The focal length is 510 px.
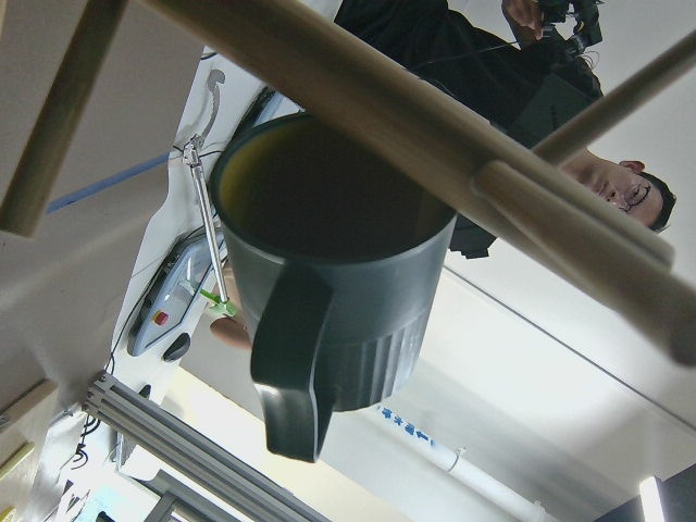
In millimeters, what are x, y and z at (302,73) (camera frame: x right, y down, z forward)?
(-13, -52, 139)

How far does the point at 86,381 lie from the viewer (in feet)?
2.212

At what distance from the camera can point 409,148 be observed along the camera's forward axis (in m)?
0.139

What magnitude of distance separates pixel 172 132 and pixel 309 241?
368mm

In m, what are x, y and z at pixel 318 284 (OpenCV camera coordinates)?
(-0.008, 0.006, 0.141)

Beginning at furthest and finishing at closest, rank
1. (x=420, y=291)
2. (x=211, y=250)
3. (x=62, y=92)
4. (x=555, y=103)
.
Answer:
(x=211, y=250) → (x=555, y=103) → (x=420, y=291) → (x=62, y=92)

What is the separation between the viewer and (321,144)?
0.587ft

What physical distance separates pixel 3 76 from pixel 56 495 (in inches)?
33.58

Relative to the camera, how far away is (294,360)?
0.424ft

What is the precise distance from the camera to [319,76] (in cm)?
13.8

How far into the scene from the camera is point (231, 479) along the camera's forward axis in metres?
0.707

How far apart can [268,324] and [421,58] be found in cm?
130.0

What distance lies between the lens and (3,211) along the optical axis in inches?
5.03

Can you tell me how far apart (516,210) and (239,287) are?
0.296 feet

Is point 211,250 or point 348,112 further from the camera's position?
point 211,250

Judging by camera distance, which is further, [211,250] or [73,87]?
[211,250]

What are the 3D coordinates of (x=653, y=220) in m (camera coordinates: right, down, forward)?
(0.777, -0.112, 1.288)

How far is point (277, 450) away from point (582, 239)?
104 millimetres

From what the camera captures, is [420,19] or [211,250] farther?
[420,19]

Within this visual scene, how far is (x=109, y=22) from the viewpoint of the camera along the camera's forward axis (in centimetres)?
14.0

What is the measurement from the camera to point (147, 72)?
1.296 ft

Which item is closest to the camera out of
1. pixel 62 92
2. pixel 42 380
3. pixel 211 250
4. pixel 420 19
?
pixel 62 92

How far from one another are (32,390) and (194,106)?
0.429 meters
